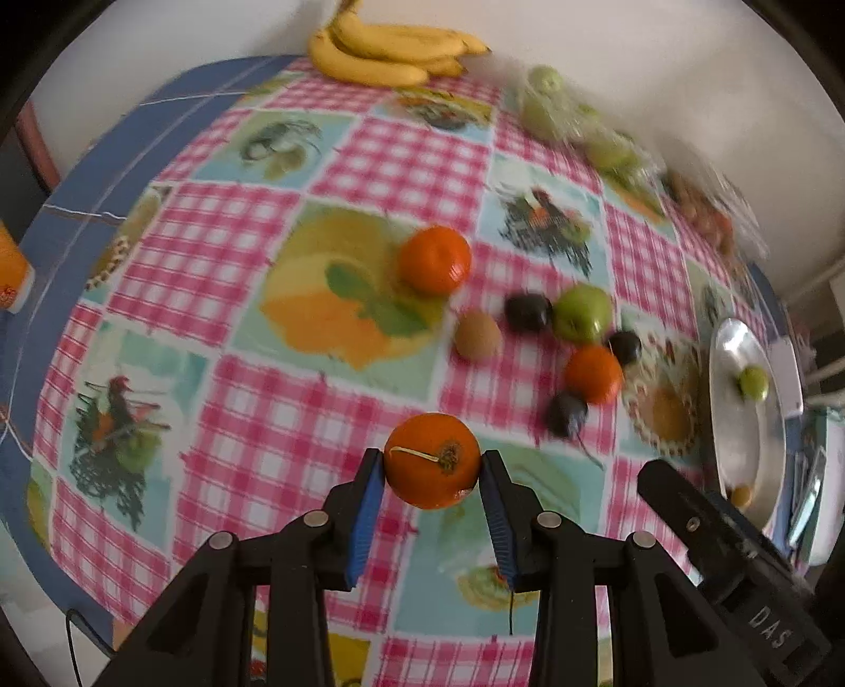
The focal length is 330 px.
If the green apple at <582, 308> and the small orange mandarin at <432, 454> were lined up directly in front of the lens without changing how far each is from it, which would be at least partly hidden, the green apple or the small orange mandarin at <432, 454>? The green apple.
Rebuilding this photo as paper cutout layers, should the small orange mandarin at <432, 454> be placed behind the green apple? No.
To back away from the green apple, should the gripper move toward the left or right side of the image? Left.
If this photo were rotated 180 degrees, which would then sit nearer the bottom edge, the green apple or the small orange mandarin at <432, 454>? The green apple.
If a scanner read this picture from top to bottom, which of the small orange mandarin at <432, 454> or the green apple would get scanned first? The green apple.
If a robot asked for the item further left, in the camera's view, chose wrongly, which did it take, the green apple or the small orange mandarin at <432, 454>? The green apple.
